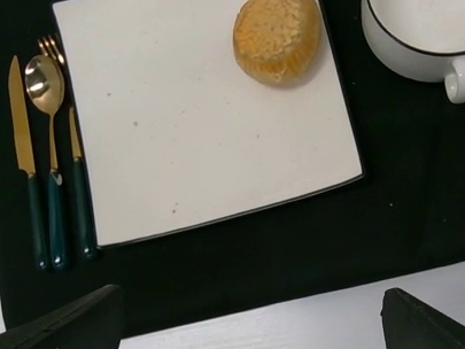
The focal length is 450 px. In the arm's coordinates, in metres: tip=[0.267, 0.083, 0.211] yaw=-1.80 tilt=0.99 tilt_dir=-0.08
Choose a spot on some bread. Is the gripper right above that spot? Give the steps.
Bread: at (277, 30)
Going straight down, the gripper lands at: (318, 291)
Gap right in the image ≈ -0.021 m
Gap up in the image ≈ 0.178 m
Image right, in the arm's axes = (cos(yaw), sin(yaw)) = (cos(-1.80), sin(-1.80)) = (-0.227, -0.974)
Image up, in the arm's axes = (-sin(yaw), cos(yaw)) = (0.974, -0.227)
Move = gap right * image right + gap up * image up = -0.021 * (-0.227, -0.974) + 0.178 * (0.974, -0.227) = (0.178, -0.020) m
Goal = tip + move = (0.267, 0.083) + (0.178, -0.020) = (0.445, 0.063) m
Length of the move = sqrt(0.178^2 + (-0.020)^2) = 0.179 m
Lined up (within 0.02 m)? 0.179 >= 0.02, so no
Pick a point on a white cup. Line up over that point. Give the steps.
White cup: at (438, 24)
Going straight down, the gripper lands at: (318, 291)
Gap right in the image ≈ 0.089 m
Gap up in the image ≈ 0.193 m
Image right, in the arm's axes = (cos(yaw), sin(yaw)) = (cos(-1.80), sin(-1.80)) = (-0.227, -0.974)
Image up, in the arm's axes = (-sin(yaw), cos(yaw)) = (0.974, -0.227)
Move = gap right * image right + gap up * image up = 0.089 * (-0.227, -0.974) + 0.193 * (0.974, -0.227) = (0.168, -0.130) m
Goal = tip + move = (0.267, 0.083) + (0.168, -0.130) = (0.435, -0.047) m
Length of the move = sqrt(0.168^2 + (-0.130)^2) = 0.212 m
Lined up before moving (within 0.02 m)? 0.212 >= 0.02, so no
